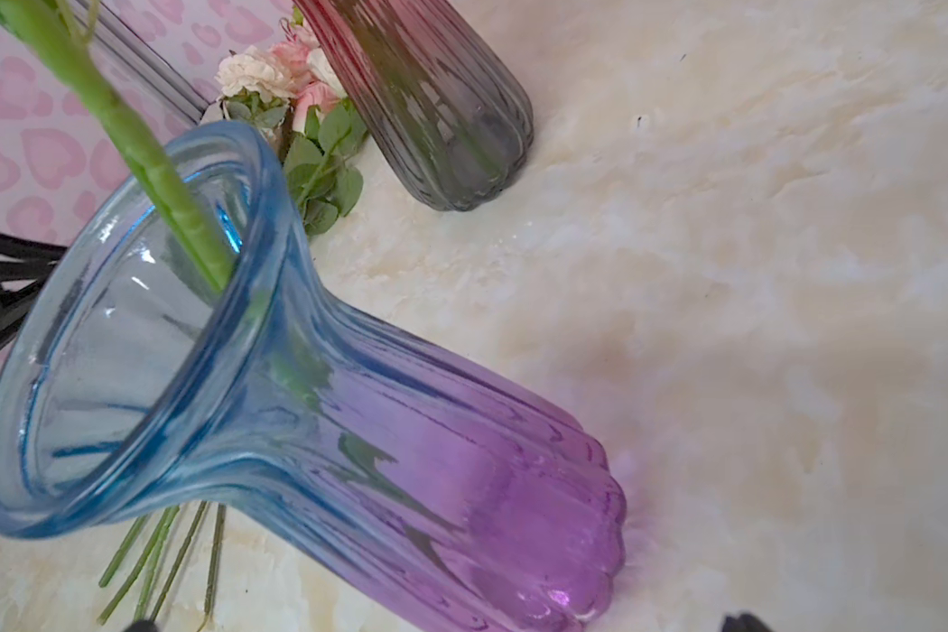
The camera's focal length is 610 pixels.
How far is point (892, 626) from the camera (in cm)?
20.3
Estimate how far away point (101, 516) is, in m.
0.11
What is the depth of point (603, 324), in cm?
32.2
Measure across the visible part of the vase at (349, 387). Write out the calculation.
Real size: about 21.0 cm
Edge pixels: (33, 305), (604, 454)
Size in the image = sqrt((604 - 33)^2 + (454 - 305)^2) = 590 px
